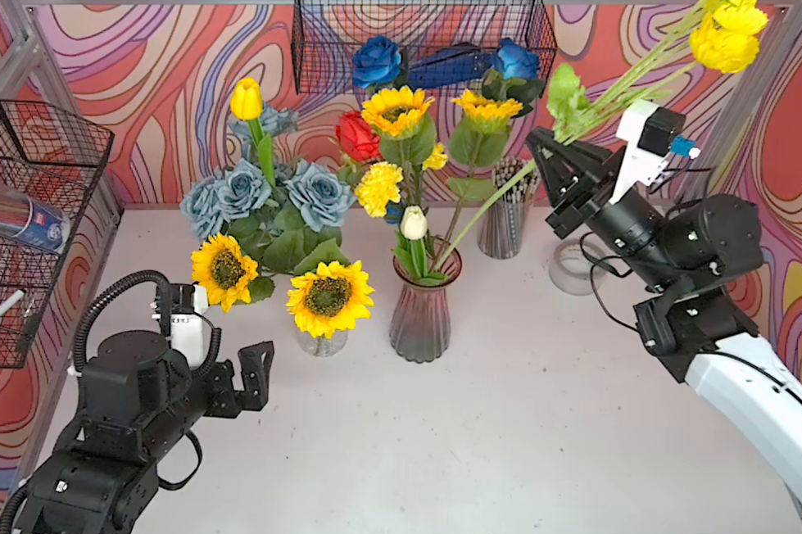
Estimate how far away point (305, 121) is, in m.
1.109
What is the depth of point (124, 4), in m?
0.941
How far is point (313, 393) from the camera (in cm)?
96.5
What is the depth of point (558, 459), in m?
0.905
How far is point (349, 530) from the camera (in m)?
0.834
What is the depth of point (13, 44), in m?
0.927
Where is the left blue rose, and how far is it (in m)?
(376, 61), 0.755 m
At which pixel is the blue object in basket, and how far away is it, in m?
(461, 63), 0.917 m
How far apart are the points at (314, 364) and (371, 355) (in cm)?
9.6
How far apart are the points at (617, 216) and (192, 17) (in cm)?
74.1
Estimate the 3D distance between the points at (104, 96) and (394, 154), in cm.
60.6
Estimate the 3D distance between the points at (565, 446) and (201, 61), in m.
0.863
